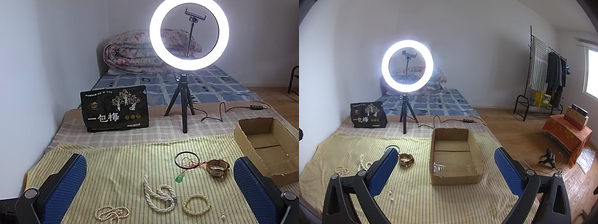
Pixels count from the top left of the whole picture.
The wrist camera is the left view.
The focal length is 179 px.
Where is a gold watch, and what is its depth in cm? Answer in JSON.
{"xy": [217, 168], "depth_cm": 45.0}
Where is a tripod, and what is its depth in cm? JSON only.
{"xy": [184, 92], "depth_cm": 62.4}
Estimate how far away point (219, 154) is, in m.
0.500
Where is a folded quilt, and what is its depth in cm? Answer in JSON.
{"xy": [135, 51], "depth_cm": 126.1}
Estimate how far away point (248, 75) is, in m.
1.929
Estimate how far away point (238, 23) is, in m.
1.648
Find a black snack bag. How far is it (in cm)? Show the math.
Pixel: (116, 108)
Opposite edges: (82, 112), (147, 106)
Size in the image = sqrt((147 - 82)**2 + (112 - 106)**2) = 65 px
Physical size ~ 23.3 cm
Depth = focal length * physical size / size in the image = 179 * 23.3 / 65 = 64.2 cm
